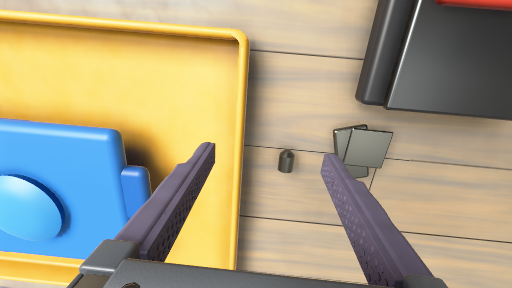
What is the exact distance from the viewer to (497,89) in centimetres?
24.8

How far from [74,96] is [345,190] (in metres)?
0.394

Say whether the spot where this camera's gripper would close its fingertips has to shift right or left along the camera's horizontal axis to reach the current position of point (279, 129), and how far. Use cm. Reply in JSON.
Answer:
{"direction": "right", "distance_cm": 2.6}

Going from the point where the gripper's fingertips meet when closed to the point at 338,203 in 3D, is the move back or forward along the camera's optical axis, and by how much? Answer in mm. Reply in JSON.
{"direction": "back", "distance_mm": 44}

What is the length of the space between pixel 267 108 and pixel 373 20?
172 millimetres

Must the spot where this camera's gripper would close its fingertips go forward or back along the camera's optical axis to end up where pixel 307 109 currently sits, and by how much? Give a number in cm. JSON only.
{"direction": "forward", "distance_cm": 15.6}

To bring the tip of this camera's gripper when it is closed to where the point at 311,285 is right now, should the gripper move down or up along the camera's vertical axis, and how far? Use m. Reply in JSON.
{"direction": "down", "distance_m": 0.025}

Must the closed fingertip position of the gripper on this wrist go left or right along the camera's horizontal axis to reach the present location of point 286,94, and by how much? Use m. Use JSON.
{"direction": "right", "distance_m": 0.034}

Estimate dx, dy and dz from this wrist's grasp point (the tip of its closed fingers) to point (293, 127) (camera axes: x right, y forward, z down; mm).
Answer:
(47, 167, -36)

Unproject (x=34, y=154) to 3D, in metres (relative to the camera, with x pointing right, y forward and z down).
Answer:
(-0.295, 0.293, 0.014)

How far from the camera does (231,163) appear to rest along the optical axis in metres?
0.357

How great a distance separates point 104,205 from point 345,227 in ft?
1.113

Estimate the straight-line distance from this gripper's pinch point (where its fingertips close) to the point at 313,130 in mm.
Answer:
187

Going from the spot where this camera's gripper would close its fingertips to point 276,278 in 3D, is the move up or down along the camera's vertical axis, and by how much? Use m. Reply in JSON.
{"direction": "down", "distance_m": 0.024}

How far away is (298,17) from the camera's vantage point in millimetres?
280

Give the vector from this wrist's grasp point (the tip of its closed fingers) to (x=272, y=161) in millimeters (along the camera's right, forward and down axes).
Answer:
(17, 191, 18)

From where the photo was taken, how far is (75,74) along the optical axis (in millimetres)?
316

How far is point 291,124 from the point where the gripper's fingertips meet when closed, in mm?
176

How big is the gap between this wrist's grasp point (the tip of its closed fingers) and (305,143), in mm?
189

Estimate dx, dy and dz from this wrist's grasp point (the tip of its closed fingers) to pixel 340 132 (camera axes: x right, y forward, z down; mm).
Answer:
(115, 156, -28)
